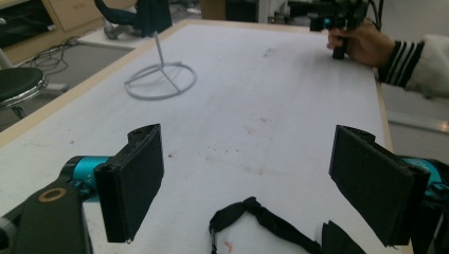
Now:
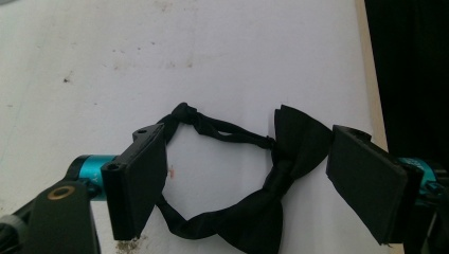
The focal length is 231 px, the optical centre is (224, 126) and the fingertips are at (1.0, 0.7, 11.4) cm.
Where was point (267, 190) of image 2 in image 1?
out of view
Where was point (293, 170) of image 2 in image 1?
out of view
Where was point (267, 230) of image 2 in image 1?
out of view
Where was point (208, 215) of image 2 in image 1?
out of view
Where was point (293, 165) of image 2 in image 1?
out of view
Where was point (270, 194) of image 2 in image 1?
out of view
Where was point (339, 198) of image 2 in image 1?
out of view
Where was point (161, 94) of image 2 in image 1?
[236, 186]
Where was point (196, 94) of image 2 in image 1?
[262, 195]
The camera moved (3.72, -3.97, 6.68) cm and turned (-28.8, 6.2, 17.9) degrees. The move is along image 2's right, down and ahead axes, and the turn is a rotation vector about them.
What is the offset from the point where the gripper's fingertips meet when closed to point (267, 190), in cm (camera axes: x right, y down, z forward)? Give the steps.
Match in image 1: out of view, so can't triangulate
Estimated depth ≈ 15.0 cm
Right of the camera = (x - centre x) × depth / focal length = (267 - 224) × 15.0 / 231 = 2.8 cm
Down from the camera = (y - centre y) × depth / focal length = (190 - 126) × 15.0 / 231 = 4.2 cm
From the fingertips = (right, down, depth) - fingertips = (2.8, 4.2, 15.0) - (1.0, 0.7, 11.4) = (1.8, 3.5, 3.6) cm
Would closing now pinch that exact spot? no
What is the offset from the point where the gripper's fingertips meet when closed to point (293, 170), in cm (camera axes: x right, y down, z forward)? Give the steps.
Match in image 1: out of view, so can't triangulate
Estimated depth ≈ 15.3 cm
Right of the camera = (x - centre x) × depth / focal length = (293 - 224) × 15.3 / 231 = 4.6 cm
Down from the camera = (y - centre y) × depth / focal length = (170 - 126) × 15.3 / 231 = 2.9 cm
From the fingertips = (right, down, depth) - fingertips = (4.6, 2.9, 15.3) - (1.0, 0.7, 11.4) = (3.6, 2.2, 3.9) cm
Would closing now pinch that exact spot? no
